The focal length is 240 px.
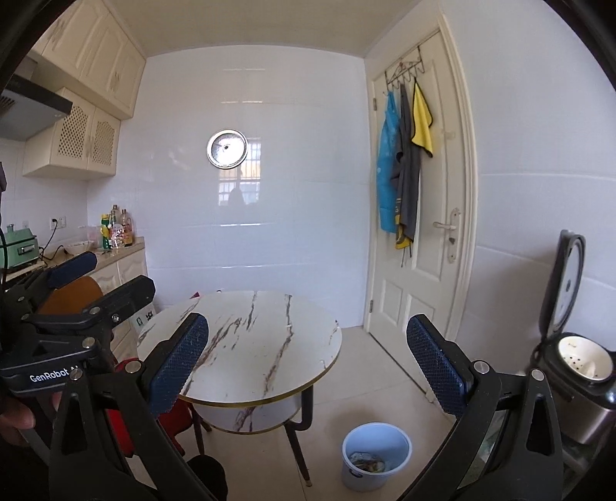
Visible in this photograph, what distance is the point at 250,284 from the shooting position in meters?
1.68

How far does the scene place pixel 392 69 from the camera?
4.049 feet

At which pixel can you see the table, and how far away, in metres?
(246, 347), 0.521 metres

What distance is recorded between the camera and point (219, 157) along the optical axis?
4.834 ft

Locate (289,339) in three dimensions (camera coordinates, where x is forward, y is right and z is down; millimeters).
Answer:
(558, -42, 227)

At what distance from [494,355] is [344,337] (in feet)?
4.05

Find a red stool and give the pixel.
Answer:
(178,420)

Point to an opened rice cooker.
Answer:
[578, 362]

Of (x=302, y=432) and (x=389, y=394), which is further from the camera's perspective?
(x=389, y=394)

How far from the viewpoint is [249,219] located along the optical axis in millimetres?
1605

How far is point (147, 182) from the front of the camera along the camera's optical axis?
138.0cm

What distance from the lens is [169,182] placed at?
4.673 feet

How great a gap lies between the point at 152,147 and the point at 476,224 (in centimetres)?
198.8

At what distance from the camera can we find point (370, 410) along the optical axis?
3.346ft

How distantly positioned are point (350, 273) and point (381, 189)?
0.72m

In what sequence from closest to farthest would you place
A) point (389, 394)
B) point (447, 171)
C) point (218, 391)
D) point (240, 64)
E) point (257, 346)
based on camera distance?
point (218, 391)
point (257, 346)
point (447, 171)
point (389, 394)
point (240, 64)

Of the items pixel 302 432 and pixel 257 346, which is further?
pixel 302 432

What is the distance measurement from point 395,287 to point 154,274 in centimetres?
170.8

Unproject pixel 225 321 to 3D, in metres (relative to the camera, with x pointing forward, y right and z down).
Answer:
(0.645, -0.235, 0.214)

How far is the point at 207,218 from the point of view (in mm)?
1536
